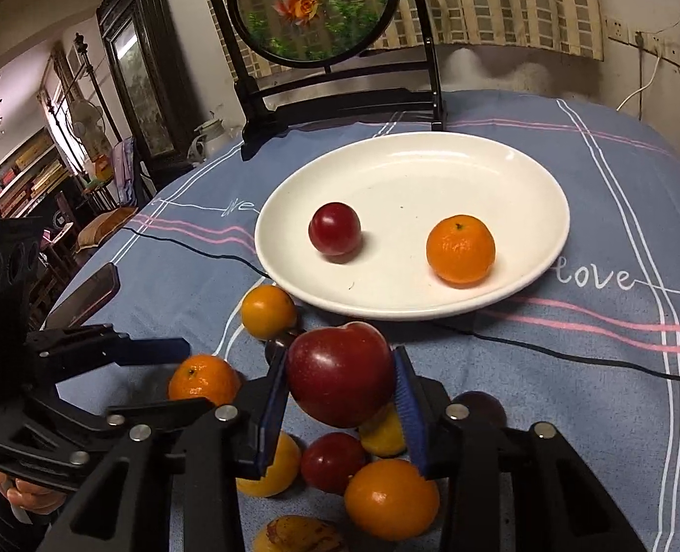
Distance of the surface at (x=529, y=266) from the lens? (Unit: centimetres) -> 15.8
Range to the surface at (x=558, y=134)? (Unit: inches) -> 11.4
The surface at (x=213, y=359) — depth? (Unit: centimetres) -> 16.0
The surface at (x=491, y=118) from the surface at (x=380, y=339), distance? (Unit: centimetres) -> 41.8
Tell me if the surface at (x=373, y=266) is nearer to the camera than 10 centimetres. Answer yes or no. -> No
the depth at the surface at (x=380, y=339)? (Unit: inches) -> 4.4
